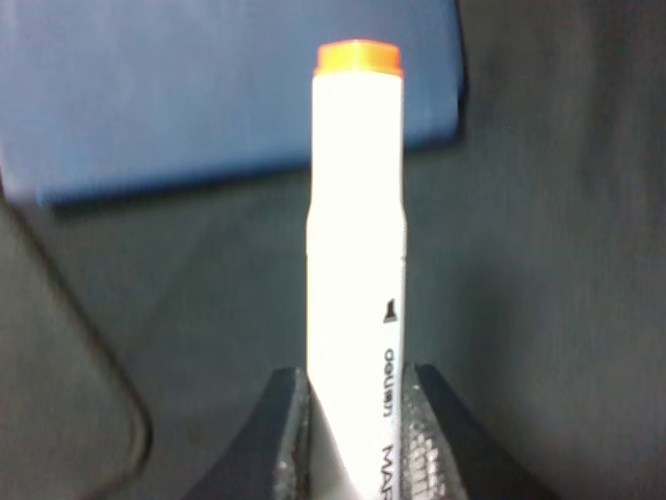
pixel [528, 290] camera depth ... 22.6 cm
3D distance between pixel [648, 150] and pixel [528, 290] ... 6.5 cm
camera depth of pixel [648, 150] ... 22.4 cm
depth at pixel [32, 51] ... 20.7 cm
pixel [569, 52] / pixel [480, 393] distance ... 12.5 cm
measured depth of pixel [569, 52] ... 22.4 cm
depth at pixel [480, 393] ... 22.7 cm
